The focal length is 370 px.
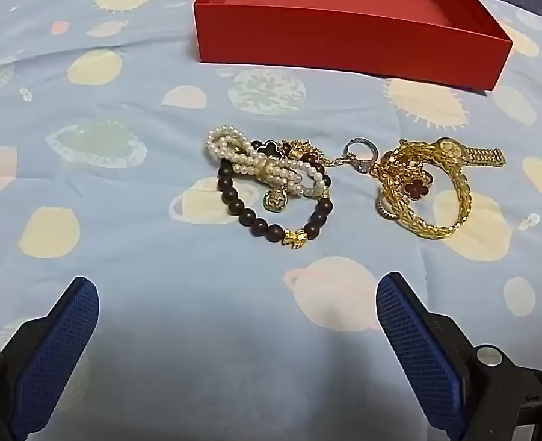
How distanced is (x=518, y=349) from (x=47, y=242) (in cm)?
24.8

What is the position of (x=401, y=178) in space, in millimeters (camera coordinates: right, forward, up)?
(75, 205, 23)

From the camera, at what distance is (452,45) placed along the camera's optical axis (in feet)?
0.743

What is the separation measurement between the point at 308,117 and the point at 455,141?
10.0 centimetres

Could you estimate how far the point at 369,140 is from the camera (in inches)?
8.71

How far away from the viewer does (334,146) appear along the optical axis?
217mm

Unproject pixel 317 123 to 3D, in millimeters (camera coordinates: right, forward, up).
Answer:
(30, 226, 60)

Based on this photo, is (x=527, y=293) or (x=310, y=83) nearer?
(x=527, y=293)

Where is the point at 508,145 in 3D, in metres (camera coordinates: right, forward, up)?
(0.176, 0.230, 0.049)

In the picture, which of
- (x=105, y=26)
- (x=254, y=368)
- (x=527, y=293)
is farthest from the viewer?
(x=105, y=26)

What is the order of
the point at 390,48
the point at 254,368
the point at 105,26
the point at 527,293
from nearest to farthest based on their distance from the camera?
the point at 254,368
the point at 527,293
the point at 390,48
the point at 105,26

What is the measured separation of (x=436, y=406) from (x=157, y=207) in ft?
0.511

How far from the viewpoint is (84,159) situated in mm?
199

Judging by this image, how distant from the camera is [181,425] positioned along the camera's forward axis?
0.429 ft

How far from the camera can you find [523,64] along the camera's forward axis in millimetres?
295

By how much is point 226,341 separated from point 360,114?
0.537 feet

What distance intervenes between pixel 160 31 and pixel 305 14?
135 millimetres

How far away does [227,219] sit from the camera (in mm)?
185

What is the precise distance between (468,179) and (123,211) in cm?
20.2

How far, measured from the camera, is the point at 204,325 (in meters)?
0.155

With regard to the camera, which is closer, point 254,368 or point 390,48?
point 254,368

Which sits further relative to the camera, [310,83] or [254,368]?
[310,83]

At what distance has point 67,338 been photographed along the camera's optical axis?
8.9 cm
